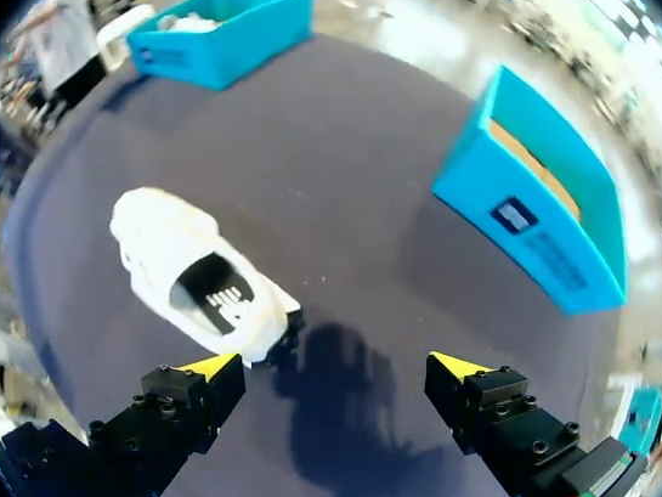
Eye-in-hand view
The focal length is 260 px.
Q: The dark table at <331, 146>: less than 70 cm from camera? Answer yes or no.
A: yes
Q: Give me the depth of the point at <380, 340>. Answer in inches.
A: Maybe 11.0 in.
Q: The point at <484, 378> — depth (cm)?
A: That's 6.8 cm.
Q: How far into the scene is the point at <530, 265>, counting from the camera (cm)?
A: Estimated at 31.0 cm.
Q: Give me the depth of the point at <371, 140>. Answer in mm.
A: 370 mm.
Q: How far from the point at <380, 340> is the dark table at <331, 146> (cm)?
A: Close to 27.7 cm.
